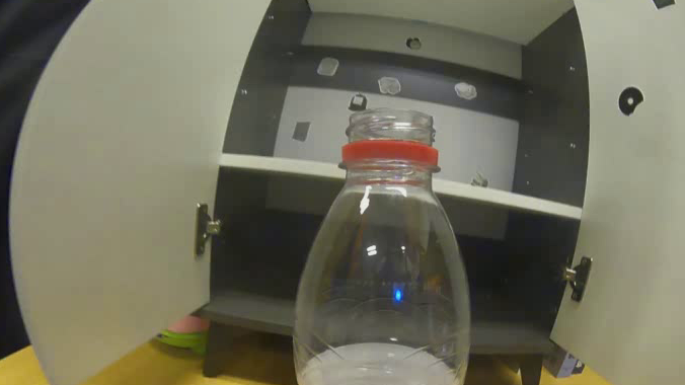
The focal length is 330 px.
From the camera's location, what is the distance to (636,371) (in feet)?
0.543

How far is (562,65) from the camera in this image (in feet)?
1.433

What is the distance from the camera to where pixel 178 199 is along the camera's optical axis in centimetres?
29.6

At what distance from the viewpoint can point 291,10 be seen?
21.11 inches

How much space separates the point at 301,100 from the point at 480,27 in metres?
0.446

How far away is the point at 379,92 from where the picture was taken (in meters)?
0.650

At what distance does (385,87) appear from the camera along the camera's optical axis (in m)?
0.648

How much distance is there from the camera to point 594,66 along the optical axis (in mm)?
332

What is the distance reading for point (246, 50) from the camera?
37.1 centimetres

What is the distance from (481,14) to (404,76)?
24.1 cm

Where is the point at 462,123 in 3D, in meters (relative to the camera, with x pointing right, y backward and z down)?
(0.245, -0.637, -0.173)

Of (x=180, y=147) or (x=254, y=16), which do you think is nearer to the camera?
(x=180, y=147)

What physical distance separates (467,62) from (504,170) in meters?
0.289

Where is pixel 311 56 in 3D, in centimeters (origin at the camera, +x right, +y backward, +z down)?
(-7.4, -65.8, -34.4)

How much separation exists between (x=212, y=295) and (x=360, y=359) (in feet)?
1.389

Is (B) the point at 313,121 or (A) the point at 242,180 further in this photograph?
(B) the point at 313,121

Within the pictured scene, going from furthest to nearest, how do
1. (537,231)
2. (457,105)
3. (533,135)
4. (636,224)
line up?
(457,105) > (533,135) > (537,231) > (636,224)

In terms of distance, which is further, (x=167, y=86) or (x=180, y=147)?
(x=180, y=147)

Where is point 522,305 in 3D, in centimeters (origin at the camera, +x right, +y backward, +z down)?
(30.4, -45.5, 20.9)

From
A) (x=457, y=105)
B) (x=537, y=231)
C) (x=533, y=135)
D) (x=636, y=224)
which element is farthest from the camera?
(x=457, y=105)

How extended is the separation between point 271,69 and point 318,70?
150mm

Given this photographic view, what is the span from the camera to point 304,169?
14.34 inches

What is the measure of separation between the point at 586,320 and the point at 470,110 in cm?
51.4
